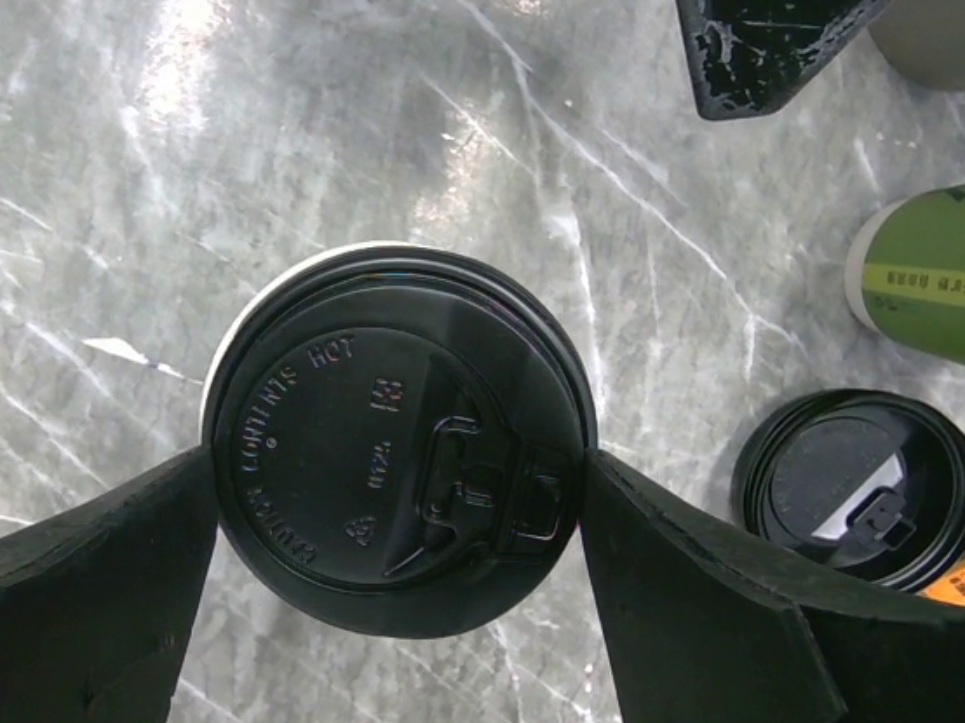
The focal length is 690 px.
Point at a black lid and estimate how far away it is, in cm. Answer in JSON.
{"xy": [398, 408], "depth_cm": 14.4}
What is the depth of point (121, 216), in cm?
25.7
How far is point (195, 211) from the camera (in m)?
0.260
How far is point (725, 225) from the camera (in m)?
0.287
